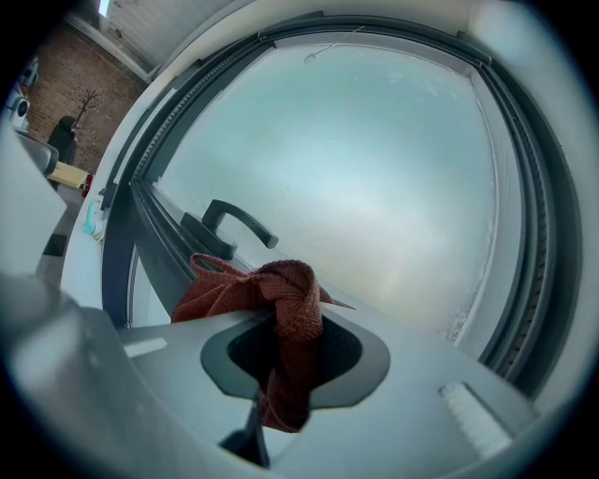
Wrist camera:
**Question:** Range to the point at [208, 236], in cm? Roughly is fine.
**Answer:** 16 centimetres.

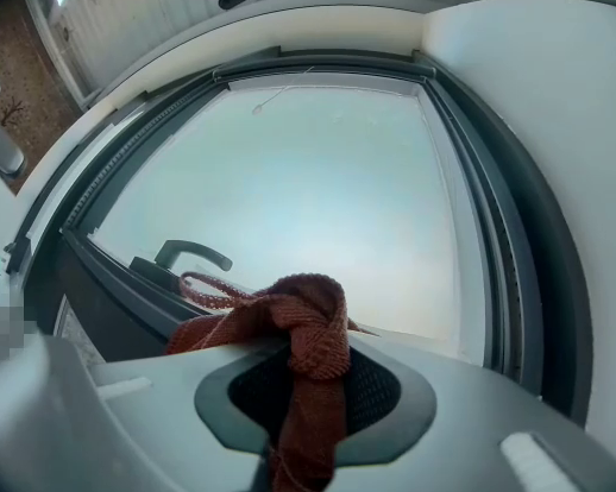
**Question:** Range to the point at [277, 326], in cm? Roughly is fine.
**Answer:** 8 centimetres.

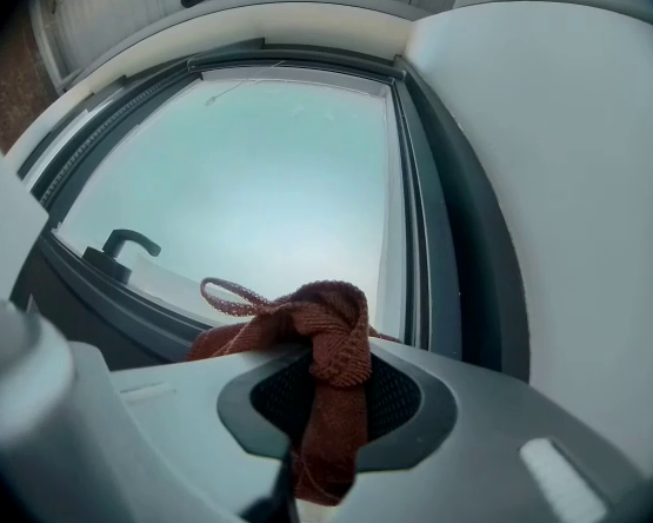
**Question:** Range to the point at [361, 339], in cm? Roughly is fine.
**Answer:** 8 centimetres.

